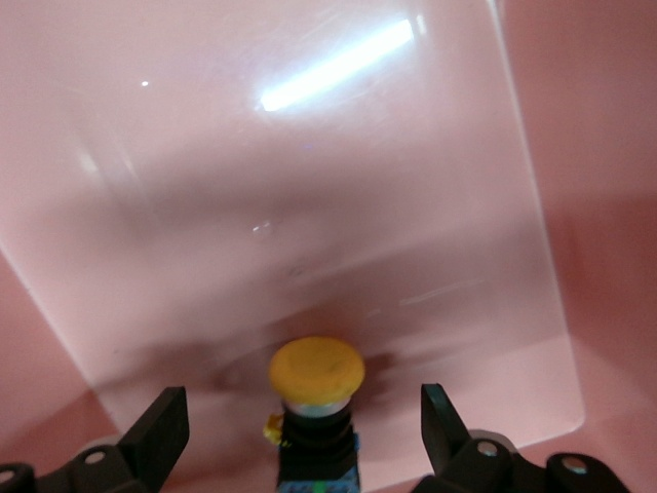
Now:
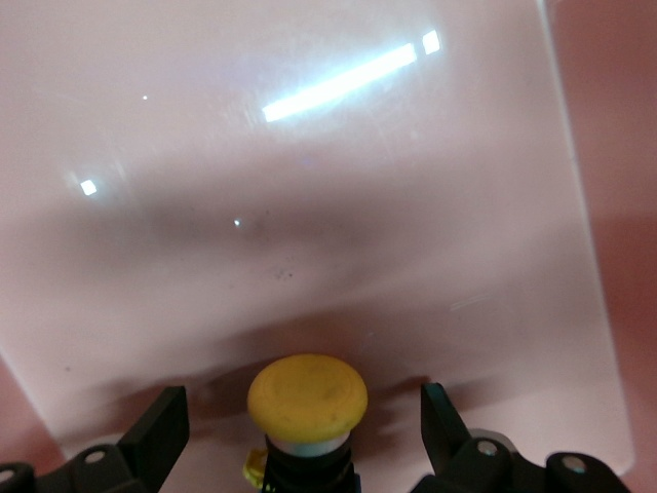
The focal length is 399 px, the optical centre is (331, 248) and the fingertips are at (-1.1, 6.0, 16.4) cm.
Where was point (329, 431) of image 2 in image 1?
[333, 396]
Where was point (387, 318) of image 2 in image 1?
[381, 302]
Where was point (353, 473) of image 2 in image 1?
[353, 432]
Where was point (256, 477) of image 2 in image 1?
[275, 435]
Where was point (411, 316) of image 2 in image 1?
[400, 301]
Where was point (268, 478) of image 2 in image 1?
[285, 435]
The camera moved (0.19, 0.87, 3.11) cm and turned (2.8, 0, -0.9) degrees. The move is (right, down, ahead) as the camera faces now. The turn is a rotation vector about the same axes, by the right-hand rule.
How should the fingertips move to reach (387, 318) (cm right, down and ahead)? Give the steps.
Match in image 1: (381, 302)
Lens distortion: small
Corrected for the turn = (381, 302) rotated by (-2.8, 0, 0.9) degrees = (380, 323)
Shift in x = 380 − 387 = -7 px, too small to triangulate
Depth ≈ 14.6 cm
Right of the camera = (x − centre x) × depth / focal length = (387 − 331) × 14.6 / 399 = 2.0 cm
Down from the camera = (y − centre y) × depth / focal length = (318 − 248) × 14.6 / 399 = 2.6 cm
Offset = (right, down, depth) − fingertips = (2.0, 2.6, 14.6) − (-1.1, 6.0, 16.4) = (3.1, -3.4, -1.8) cm
If I closed now, would that point be between the fingertips? no
